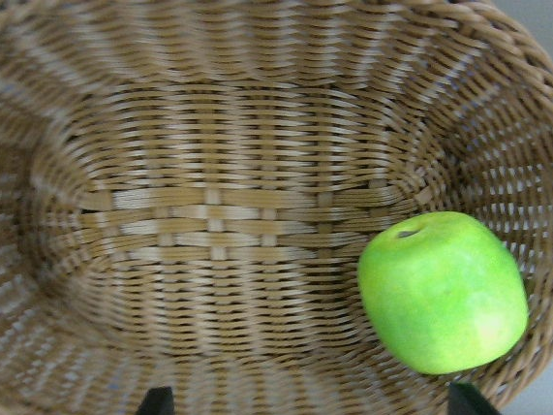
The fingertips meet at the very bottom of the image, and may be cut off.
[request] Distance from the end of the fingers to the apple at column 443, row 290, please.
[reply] 3.6 inches.
